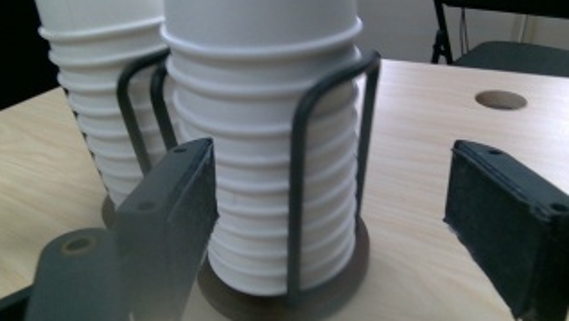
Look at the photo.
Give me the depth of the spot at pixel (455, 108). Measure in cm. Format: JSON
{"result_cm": 38.8}
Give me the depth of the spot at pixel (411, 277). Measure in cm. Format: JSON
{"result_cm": 22.4}
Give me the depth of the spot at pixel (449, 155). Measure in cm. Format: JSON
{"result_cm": 32.0}
